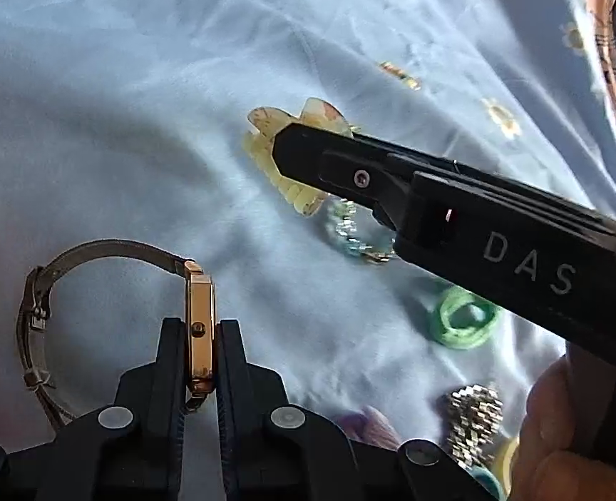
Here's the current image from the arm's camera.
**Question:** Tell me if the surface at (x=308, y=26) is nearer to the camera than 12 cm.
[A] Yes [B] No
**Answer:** B

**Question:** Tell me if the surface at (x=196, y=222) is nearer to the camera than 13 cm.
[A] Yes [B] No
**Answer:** B

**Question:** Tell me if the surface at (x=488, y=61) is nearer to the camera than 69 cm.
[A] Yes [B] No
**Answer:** A

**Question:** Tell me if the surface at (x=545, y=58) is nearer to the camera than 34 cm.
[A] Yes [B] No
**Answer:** B

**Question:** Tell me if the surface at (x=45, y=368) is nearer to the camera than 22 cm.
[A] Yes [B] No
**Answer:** A

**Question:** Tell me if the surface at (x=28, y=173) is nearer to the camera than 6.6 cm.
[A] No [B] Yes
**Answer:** A

